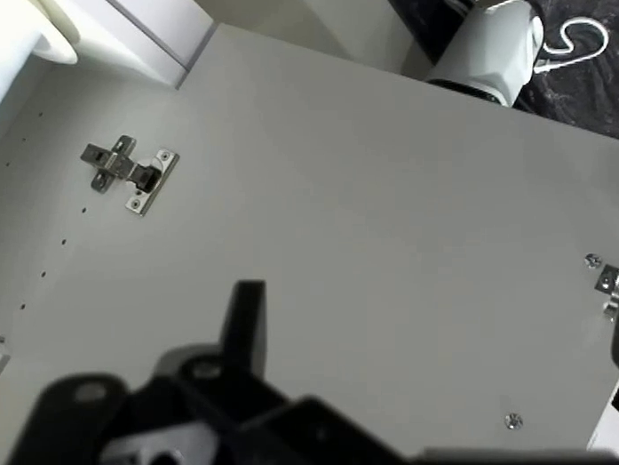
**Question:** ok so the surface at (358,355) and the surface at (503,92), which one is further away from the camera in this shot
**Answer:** The surface at (503,92).

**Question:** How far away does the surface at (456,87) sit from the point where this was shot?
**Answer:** Approximately 112.6 centimeters.

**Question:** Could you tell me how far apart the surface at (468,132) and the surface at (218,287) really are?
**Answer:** Approximately 20.6 centimeters.

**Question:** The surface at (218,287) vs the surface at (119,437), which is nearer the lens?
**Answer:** The surface at (119,437).

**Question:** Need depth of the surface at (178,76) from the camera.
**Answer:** Approximately 55.9 centimeters.

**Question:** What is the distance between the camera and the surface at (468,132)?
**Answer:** Approximately 43.9 centimeters.

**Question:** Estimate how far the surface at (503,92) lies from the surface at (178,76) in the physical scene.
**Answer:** Approximately 71.4 centimeters.

